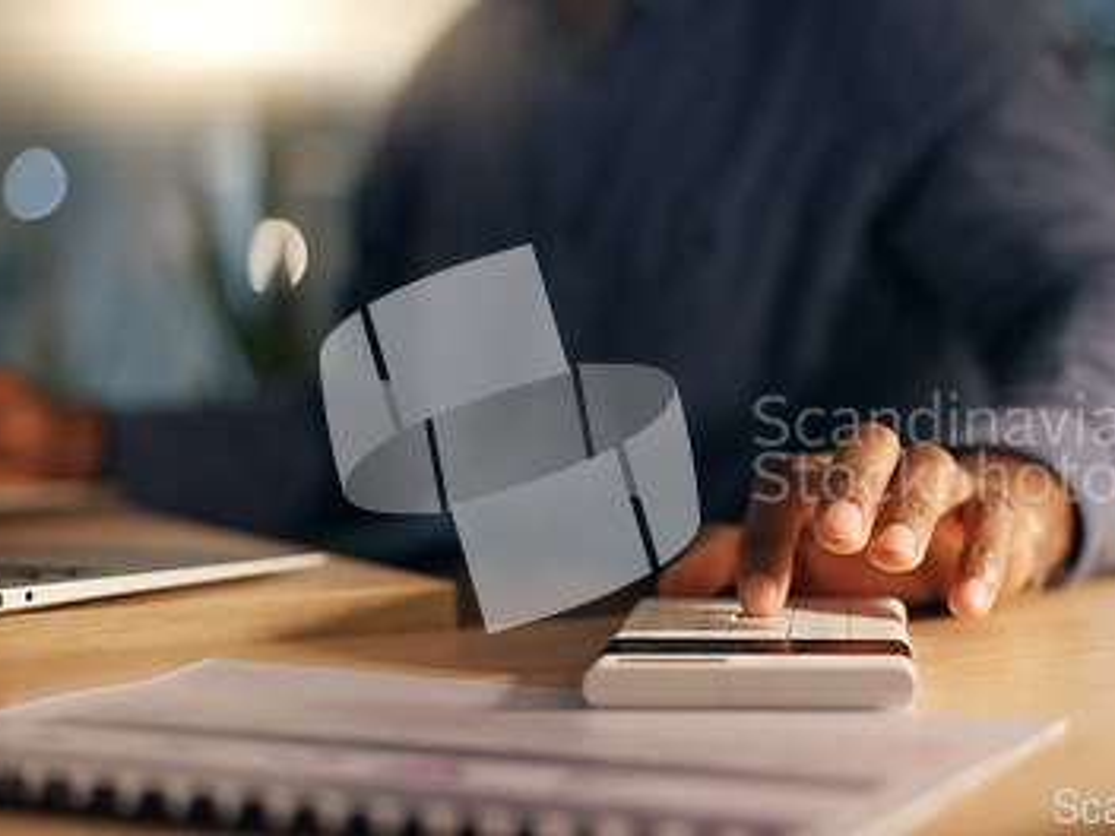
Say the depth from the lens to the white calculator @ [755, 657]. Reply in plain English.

26.0 inches, roughly.

